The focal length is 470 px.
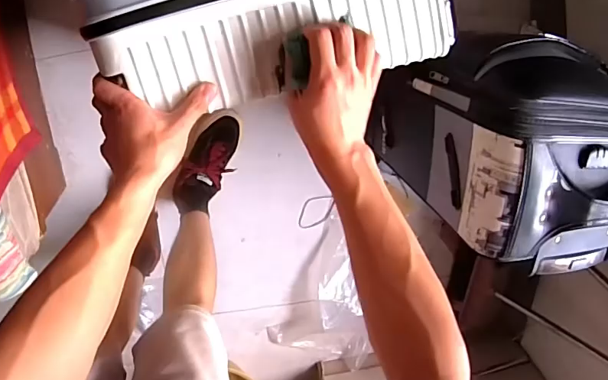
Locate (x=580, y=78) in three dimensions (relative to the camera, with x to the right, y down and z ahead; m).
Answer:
(0.485, -0.181, 0.686)

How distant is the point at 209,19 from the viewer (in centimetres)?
42.9

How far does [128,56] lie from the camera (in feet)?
1.398

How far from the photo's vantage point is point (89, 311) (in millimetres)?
313

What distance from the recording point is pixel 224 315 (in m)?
1.392

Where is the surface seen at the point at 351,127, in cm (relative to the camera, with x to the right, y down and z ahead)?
(4.7, -5.9, 44.7)

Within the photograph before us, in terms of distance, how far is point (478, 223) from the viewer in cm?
64.8

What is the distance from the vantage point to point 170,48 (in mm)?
431

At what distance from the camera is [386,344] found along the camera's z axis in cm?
40.3

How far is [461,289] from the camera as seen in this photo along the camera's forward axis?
4.805ft

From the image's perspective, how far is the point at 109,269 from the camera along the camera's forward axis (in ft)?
1.119

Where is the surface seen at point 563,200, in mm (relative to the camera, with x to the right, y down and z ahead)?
(380, 15, 601)
